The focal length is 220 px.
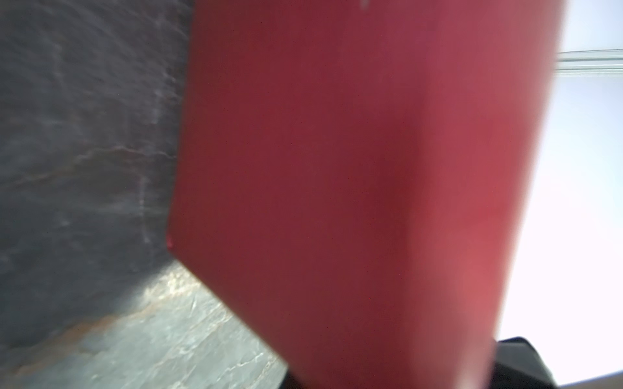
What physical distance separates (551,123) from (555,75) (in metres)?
0.11

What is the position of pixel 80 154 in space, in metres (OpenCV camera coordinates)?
(-0.062, -0.009, 0.058)

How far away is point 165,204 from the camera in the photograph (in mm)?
78

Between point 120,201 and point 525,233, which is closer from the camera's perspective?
point 120,201

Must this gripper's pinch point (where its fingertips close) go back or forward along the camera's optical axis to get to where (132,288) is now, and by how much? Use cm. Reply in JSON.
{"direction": "back", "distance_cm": 1.9}

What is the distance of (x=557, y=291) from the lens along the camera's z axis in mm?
526

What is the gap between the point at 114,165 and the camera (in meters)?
0.06

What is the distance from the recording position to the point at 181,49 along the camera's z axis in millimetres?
70

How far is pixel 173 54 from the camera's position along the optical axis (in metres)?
0.07

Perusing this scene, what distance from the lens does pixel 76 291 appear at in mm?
64

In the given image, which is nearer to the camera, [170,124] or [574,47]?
[170,124]

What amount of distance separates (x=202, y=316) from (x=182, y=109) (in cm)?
8.5

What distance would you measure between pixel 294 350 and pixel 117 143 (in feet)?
0.24

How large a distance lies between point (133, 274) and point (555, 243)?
794mm

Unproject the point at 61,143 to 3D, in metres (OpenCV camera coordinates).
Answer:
(-0.064, -0.011, 0.055)

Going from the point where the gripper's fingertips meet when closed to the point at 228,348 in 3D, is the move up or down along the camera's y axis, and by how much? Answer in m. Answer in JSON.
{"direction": "down", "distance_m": 0.030}

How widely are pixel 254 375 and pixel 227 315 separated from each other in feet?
0.21

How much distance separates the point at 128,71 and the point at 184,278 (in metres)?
0.07

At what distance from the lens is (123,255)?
7.1 cm

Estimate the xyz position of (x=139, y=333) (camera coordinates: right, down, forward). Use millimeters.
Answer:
(-65, 49, 81)

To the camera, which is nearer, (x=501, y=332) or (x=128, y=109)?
(x=128, y=109)

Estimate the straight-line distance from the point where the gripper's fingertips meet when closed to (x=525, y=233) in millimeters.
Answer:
714

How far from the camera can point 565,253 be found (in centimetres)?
52.1

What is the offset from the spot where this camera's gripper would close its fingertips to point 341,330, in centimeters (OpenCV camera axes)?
(0.7, -1.8, -3.9)

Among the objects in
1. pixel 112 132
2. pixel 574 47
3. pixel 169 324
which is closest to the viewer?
pixel 112 132

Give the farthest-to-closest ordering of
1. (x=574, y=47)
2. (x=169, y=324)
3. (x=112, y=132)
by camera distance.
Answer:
(x=574, y=47), (x=169, y=324), (x=112, y=132)

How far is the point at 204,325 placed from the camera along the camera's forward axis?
10.4 cm
